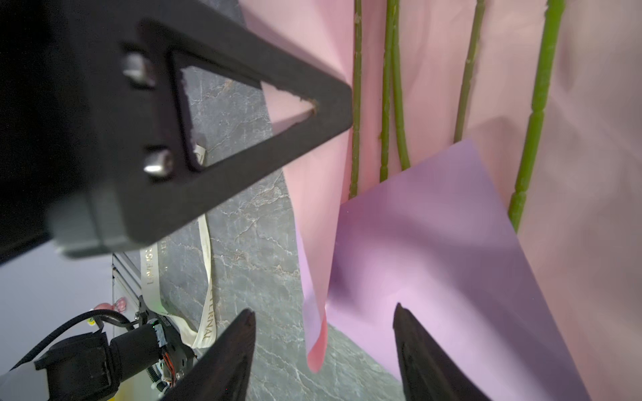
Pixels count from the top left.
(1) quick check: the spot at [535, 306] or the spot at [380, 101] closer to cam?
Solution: the spot at [535, 306]
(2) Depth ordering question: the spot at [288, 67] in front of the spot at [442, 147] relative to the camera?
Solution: yep
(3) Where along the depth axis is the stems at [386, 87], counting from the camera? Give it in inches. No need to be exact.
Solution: 6 inches
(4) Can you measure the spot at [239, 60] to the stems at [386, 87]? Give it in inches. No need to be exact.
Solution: 4 inches
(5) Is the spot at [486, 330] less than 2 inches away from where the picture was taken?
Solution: nope
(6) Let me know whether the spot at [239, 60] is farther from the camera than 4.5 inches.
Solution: nope
